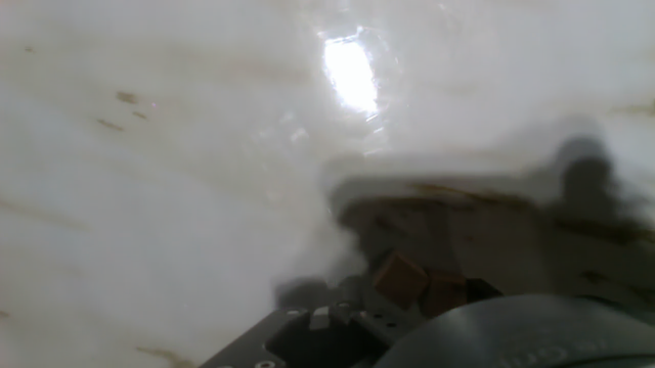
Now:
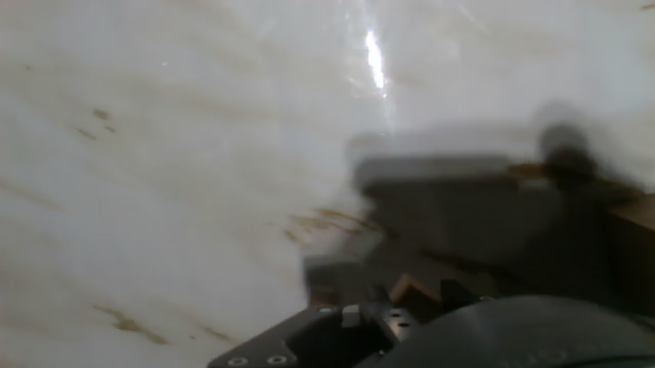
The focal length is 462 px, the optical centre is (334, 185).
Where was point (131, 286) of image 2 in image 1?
[182, 313]
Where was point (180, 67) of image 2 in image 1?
[220, 26]
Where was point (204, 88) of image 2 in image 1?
[252, 48]
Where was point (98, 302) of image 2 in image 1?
[142, 338]
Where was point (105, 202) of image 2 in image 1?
[140, 209]
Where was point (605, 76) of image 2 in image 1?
out of view
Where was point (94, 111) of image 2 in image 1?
[116, 95]
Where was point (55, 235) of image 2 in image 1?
[80, 259]
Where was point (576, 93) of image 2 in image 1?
out of view
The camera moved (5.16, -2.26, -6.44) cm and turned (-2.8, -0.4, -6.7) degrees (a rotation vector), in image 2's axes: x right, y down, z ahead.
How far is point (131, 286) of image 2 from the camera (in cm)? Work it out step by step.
Same point in image 1: (182, 313)
Lens distortion: small
With the camera's turn undone = (182, 313) rotated by (2.8, 0.4, 6.7) degrees = (175, 271)
Parallax in x = 175 − 131 = 44 px
Pixels from centre = 175 − 334 = -159 px
Depth = (focal length × move right − pixels from centre × move ahead) / parallax = (462 × 5.16 − (-159) × (-6.44)) / 44 = (2383.92 − 1023.96) / 44 = 1359.96 / 44 = 30.9 cm
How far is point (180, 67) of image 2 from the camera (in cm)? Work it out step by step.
Same point in image 1: (220, 26)
Lens distortion: small
With the camera's turn undone = (220, 26) rotated by (2.8, 0.4, 6.7) degrees = (242, -12)
Parallax in y = -12 − 67 = -79 px
Pixels from centre = -12 − 185 = -197 px
Depth = (focal length × move down − pixels from centre × move ahead) / parallax = (462 × (-2.26) − (-197) × (-6.44)) / (-79) = (-1044.12 − 1268.68) / (-79) = -2312.8 / (-79) = 29.3 cm
